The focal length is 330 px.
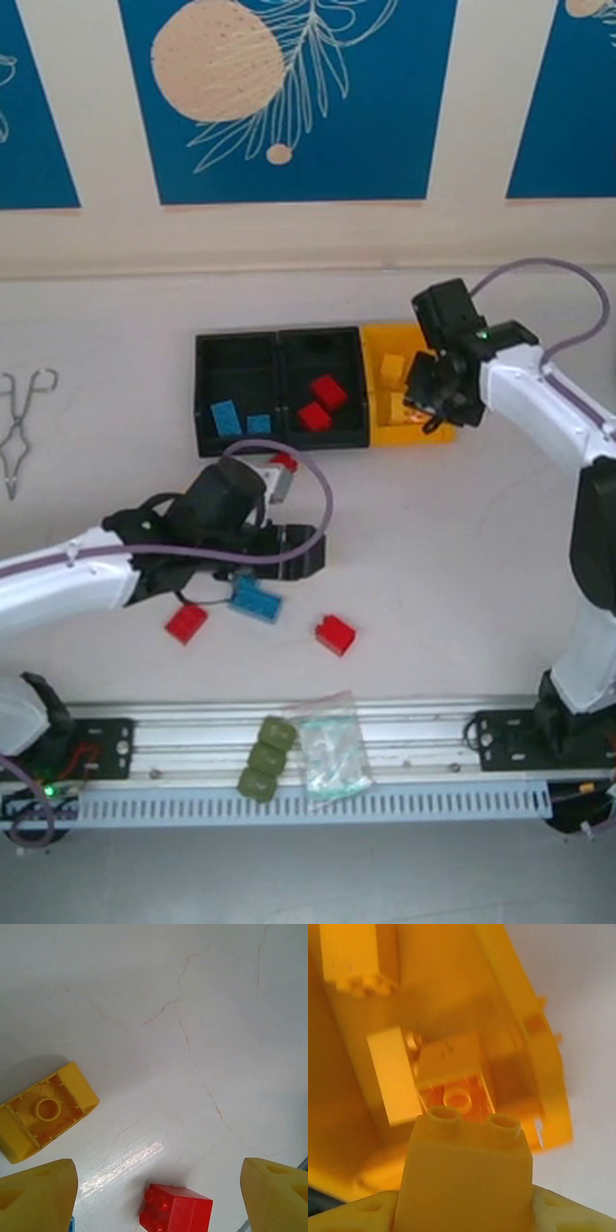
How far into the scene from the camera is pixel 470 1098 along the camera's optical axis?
156mm

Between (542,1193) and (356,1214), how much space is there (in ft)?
0.156

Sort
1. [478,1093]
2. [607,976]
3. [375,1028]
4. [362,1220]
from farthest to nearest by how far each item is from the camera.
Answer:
[375,1028] → [607,976] → [478,1093] → [362,1220]

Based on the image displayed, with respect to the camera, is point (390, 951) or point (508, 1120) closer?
point (508, 1120)

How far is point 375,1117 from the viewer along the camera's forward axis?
0.203 meters

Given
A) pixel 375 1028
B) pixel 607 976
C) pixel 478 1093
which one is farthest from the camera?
pixel 375 1028

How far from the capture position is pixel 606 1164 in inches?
7.31

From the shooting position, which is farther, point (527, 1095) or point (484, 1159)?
point (527, 1095)

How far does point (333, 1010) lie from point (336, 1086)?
55mm

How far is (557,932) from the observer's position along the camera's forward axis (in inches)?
7.31

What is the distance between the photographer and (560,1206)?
0.262 ft

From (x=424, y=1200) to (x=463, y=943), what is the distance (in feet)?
0.516

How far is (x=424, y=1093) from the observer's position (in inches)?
6.13

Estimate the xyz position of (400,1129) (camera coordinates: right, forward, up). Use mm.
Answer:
(-38, 200, -32)

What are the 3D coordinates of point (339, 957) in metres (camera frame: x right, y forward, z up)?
(-0.065, 0.172, 0.063)

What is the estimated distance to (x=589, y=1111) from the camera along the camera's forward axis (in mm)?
186

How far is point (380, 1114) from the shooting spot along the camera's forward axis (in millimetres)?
202

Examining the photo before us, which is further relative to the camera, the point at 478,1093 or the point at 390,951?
the point at 390,951

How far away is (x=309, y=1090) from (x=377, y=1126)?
0.184ft

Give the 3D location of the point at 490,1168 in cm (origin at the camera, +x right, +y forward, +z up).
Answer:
(0.7, 8.1, -2.2)

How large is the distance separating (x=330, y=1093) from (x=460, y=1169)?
11.6 cm

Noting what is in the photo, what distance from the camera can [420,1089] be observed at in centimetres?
15.4

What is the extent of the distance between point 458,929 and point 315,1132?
13.6cm
